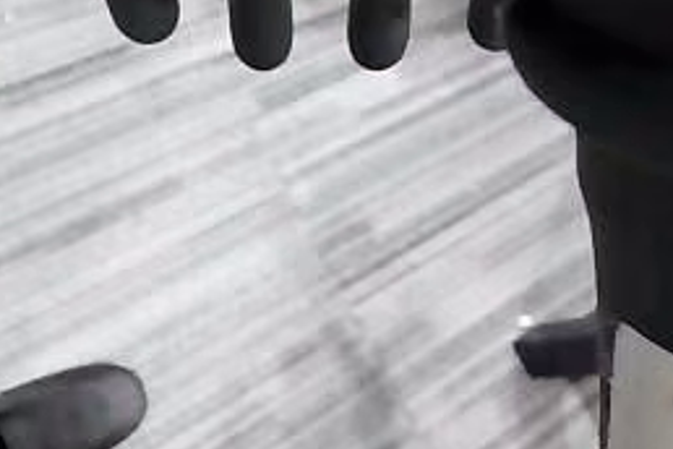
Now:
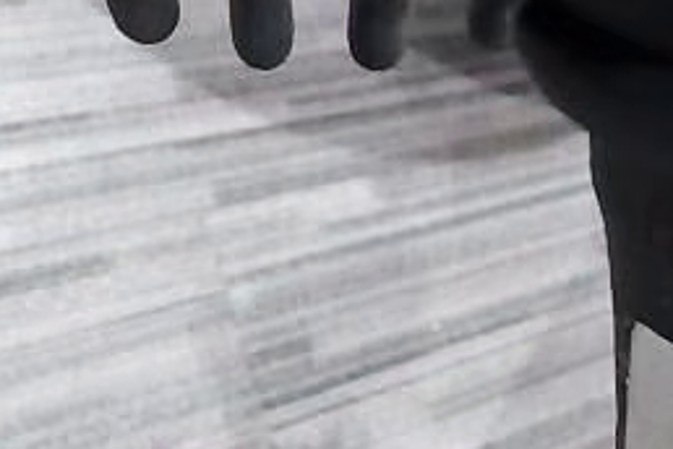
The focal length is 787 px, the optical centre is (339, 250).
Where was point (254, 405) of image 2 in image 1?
[332, 287]
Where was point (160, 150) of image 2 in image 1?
[198, 69]
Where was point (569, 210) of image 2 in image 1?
hidden
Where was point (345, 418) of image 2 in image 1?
[413, 283]
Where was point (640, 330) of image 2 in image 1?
on the gripper
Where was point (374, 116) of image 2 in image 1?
out of view
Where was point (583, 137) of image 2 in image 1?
out of view
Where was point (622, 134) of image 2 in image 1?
on the gripper
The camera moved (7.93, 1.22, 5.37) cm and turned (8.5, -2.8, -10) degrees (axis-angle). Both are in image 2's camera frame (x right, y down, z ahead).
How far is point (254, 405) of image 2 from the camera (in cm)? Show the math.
In image 1: (332, 287)
Lens distortion: small
Corrected for the turn = (332, 287) rotated by (-8.5, 2.8, 10) degrees = (354, 407)
Parallax in x = 354 - 254 = 100 px
Pixels from centre = 354 - 339 = 15 px
Depth = (focal length × move right - pixels from centre × move ahead) / parallax = (787 × 7.93 - 15 × 5.37) / 100 = (6240.91 - 80.55) / 100 = 6160.36 / 100 = 61.6 cm
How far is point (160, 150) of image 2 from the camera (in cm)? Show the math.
In image 1: (198, 69)
Lens distortion: small
Corrected for the turn = (198, 69) rotated by (-8.5, 2.8, 10) degrees = (263, 171)
Parallax in x = 263 - 160 = 103 px
Pixels from centre = 263 - 339 = -76 px
Depth = (focal length × move right - pixels from centre × move ahead) / parallax = (787 × 7.93 - (-76) × 5.37) / 103 = (6240.91 - (-408.12)) / 103 = 6649.03 / 103 = 64.6 cm
